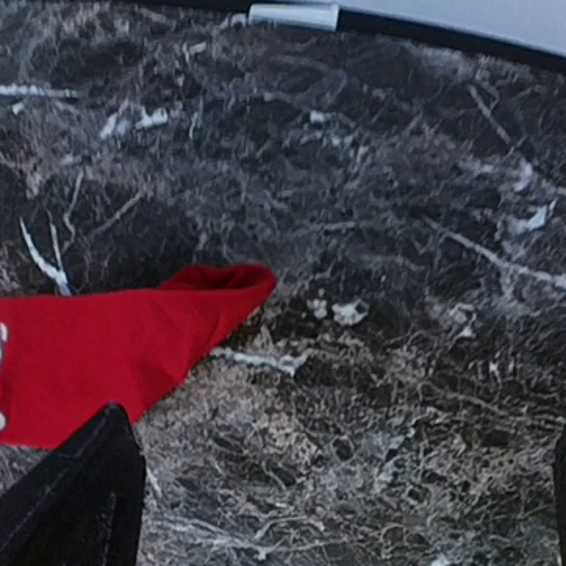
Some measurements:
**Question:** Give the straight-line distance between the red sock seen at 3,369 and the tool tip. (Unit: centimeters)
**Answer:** 23.8cm.

